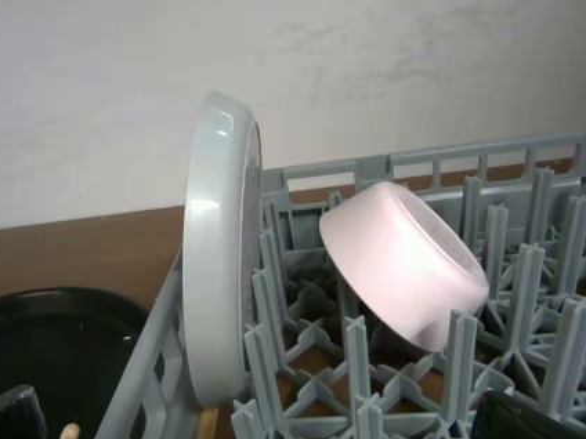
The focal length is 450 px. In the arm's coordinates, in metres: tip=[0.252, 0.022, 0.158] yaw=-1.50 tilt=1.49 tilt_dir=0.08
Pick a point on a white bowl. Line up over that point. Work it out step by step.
White bowl: at (404, 261)
Where the gripper would land: below the image
Gap right in the image ~ 0.075 m
Gap up in the image ~ 0.153 m
Image right, in the arm's axes = (cos(yaw), sin(yaw)) = (cos(-1.50), sin(-1.50)) = (0.071, -0.997)
Image up, in the arm's axes = (-sin(yaw), cos(yaw)) = (0.997, 0.071)
Move = gap right * image right + gap up * image up = 0.075 * (0.071, -0.997) + 0.153 * (0.997, 0.071) = (0.158, -0.064) m
Goal = tip + move = (0.252, 0.022) + (0.158, -0.064) = (0.410, -0.042) m
Length of the move = sqrt(0.158**2 + (-0.064)**2) = 0.170 m
Lined up already (within 0.02 m)? 0.170 >= 0.02, so no
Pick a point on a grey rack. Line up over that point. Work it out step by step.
Grey rack: at (577, 229)
Where the gripper would land: below the image
Gap right in the image ~ 0.213 m
Gap up in the image ~ 0.213 m
Image right, in the arm's axes = (cos(yaw), sin(yaw)) = (cos(-1.50), sin(-1.50)) = (0.071, -0.997)
Image up, in the arm's axes = (-sin(yaw), cos(yaw)) = (0.997, 0.071)
Move = gap right * image right + gap up * image up = 0.213 * (0.071, -0.997) + 0.213 * (0.997, 0.071) = (0.227, -0.197) m
Goal = tip + move = (0.252, 0.022) + (0.227, -0.197) = (0.479, -0.175) m
Length of the move = sqrt(0.227**2 + (-0.197)**2) = 0.301 m
Lined up already (within 0.02 m)? 0.301 >= 0.02, so no
